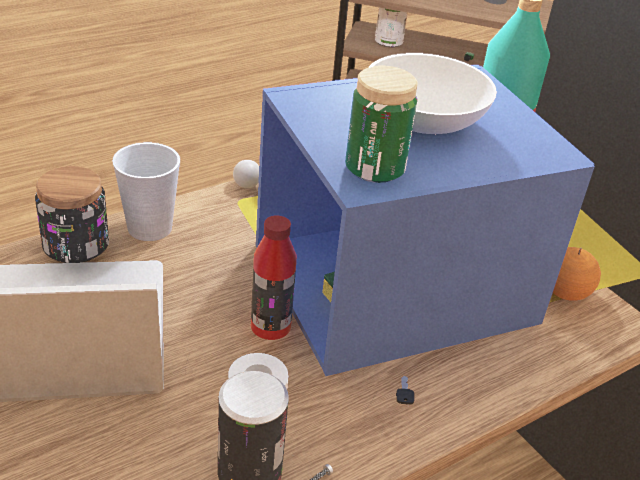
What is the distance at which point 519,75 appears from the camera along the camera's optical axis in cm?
117.7

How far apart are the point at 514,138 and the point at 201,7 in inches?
117.06

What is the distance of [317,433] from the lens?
0.920 m

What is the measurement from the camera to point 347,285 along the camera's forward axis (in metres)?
0.908

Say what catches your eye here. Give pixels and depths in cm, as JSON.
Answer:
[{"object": "ball", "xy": [246, 174], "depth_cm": 125.2}, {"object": "key", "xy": [405, 393], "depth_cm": 97.2}]

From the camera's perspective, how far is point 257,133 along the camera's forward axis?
2.902 meters

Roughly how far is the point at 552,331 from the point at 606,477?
80.5 cm

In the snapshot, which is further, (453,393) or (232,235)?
(232,235)

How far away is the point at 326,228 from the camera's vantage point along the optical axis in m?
1.190

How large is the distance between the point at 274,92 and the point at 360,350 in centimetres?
32.6

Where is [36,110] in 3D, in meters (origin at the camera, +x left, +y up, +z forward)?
(0.974, 0.445, 2.901)

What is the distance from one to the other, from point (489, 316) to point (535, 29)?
16.21 inches

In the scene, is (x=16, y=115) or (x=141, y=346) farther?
(x=16, y=115)

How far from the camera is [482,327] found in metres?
1.047

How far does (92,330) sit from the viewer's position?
82.1 centimetres

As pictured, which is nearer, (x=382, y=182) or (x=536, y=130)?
(x=382, y=182)

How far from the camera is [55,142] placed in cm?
275.1

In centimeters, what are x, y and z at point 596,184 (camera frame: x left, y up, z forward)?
(-50.3, 10.1, 153.8)
